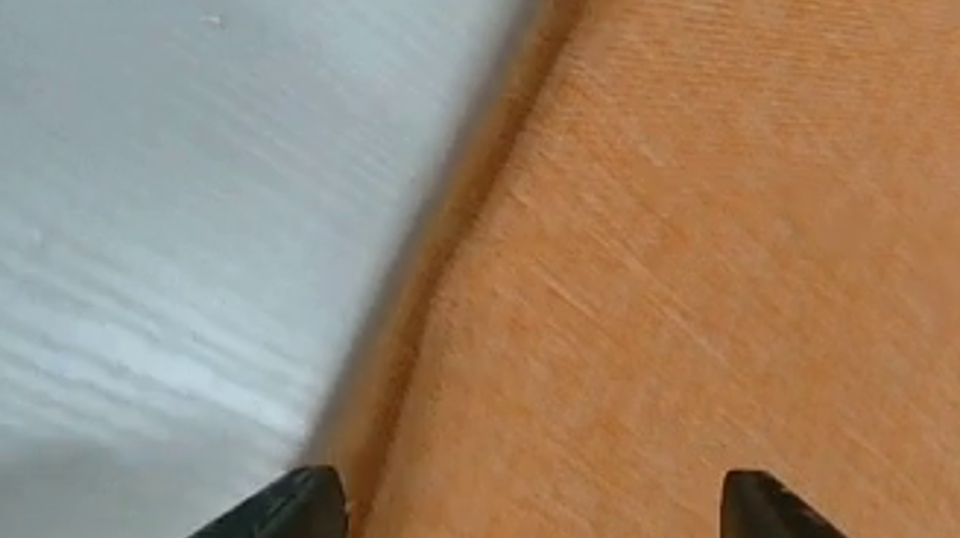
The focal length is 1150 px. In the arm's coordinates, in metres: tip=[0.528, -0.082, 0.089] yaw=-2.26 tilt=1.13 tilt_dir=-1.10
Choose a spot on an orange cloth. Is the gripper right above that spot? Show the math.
Orange cloth: pixel (820, 296)
Where the gripper would land: (307, 488)
Error right in the picture ≈ 0.122 m
Error up in the picture ≈ 0.044 m
Picture right, in the arm's axes = (cos(yaw), sin(yaw)) = (cos(-2.26), sin(-2.26)) = (-0.636, -0.772)
Picture up, in the arm's axes = (-sin(yaw), cos(yaw)) = (0.772, -0.636)
Move = error right * picture right + error up * picture up = 0.122 * (-0.636, -0.772) + 0.044 * (0.772, -0.636) = (-0.044, -0.122) m
Target = tip + move = (0.528, -0.082) + (-0.044, -0.122) = (0.484, -0.204) m
Distance to move = sqrt((-0.044)^2 + (-0.122)^2) = 0.130 m
Lined up (within 0.02 m)? 0.130 >= 0.02, so no
